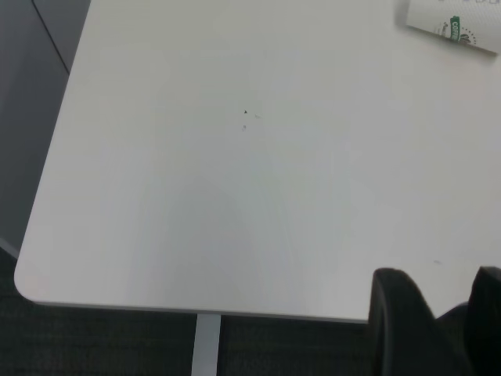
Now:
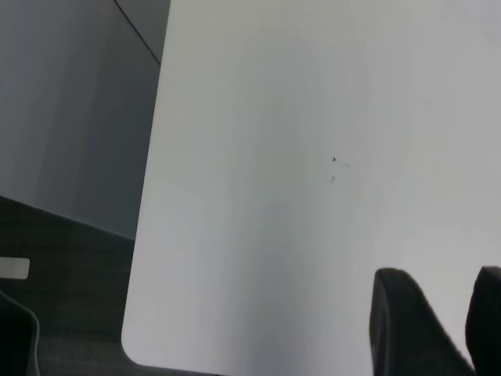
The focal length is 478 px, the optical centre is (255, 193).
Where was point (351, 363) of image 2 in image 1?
[259, 286]
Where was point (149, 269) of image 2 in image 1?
[53, 206]
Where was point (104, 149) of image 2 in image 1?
[10, 153]
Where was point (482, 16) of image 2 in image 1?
[372, 10]
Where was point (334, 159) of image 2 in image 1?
[245, 112]
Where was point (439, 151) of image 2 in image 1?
[339, 107]
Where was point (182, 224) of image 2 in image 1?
[94, 164]
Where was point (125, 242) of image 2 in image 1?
hidden
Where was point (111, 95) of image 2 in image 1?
[25, 102]
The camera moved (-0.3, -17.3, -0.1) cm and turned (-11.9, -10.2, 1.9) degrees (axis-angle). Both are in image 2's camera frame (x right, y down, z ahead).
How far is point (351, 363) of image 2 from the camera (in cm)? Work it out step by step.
Same point in image 1: (259, 286)
Lens distortion: small
Corrected for the turn = (259, 286) rotated by (11.9, 10.2, -1.9) degrees = (346, 184)
Shift in y = 184 − 363 = -179 px
Pixels from centre = 184 − 193 = -9 px
Depth = (focal length × move down − pixels from centre × move ahead) / shift = (478 × (-17.3) − (-9) × (-0.1)) / (-179) = (-8269.4 − 0.9) / (-179) = -8270.3 / (-179) = 46.2 cm
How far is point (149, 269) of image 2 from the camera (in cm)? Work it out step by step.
Same point in image 1: (53, 206)
Lens distortion: small
Corrected for the turn = (53, 206) rotated by (11.9, 10.2, -1.9) degrees = (144, 113)
Shift in y = 113 − 269 = -156 px
Pixels from centre = 113 − 193 = -80 px
Depth = (focal length × move down − pixels from centre × move ahead) / shift = (478 × (-17.3) − (-80) × (-0.1)) / (-156) = (-8269.4 − 8) / (-156) = -8277.4 / (-156) = 53.1 cm
